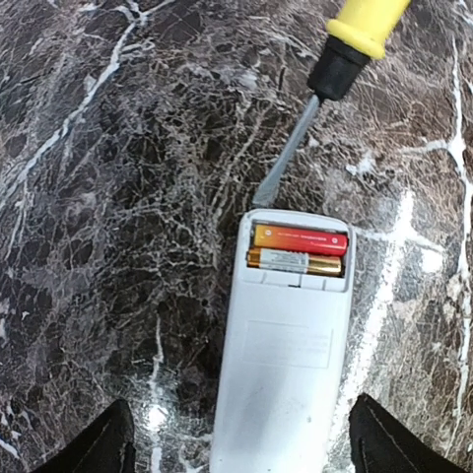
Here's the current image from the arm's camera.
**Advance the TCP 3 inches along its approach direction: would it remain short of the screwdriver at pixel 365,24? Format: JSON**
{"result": false}

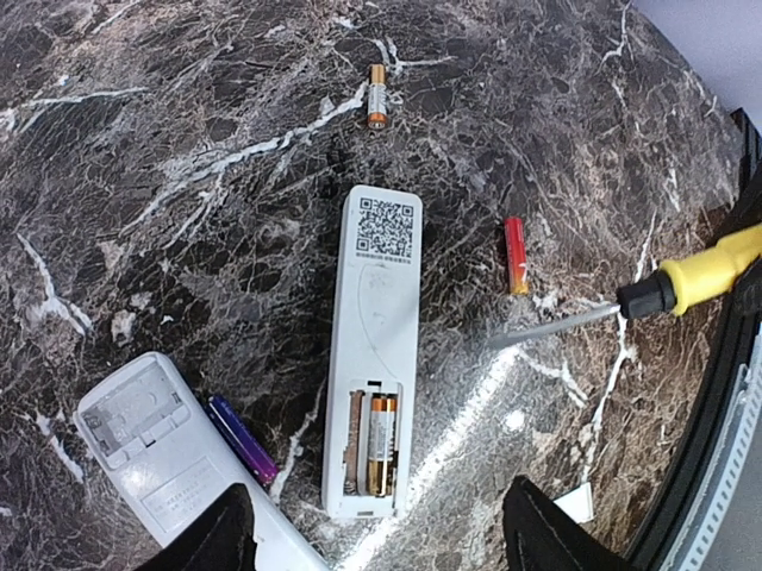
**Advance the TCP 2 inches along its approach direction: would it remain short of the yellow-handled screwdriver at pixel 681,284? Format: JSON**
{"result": false}

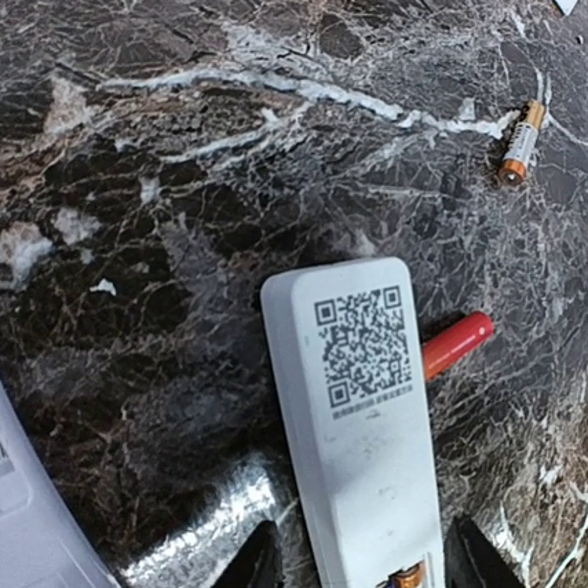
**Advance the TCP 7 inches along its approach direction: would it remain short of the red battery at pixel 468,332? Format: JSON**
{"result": false}

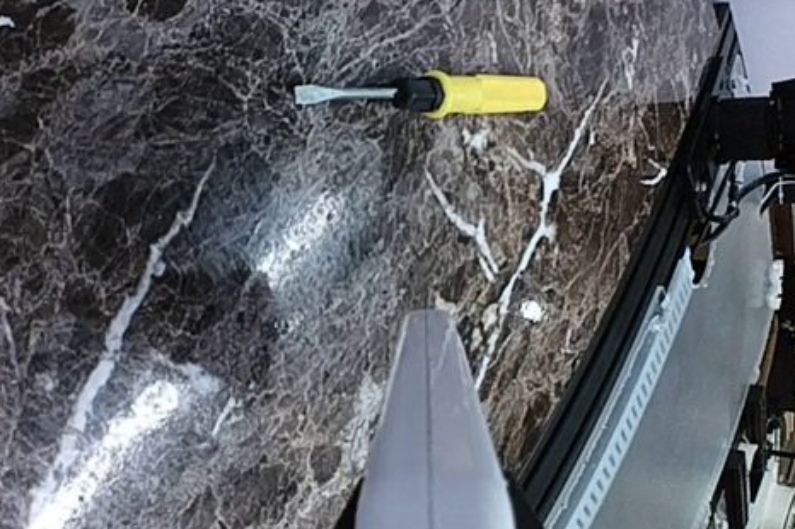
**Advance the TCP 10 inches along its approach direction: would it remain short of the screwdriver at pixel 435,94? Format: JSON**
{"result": false}

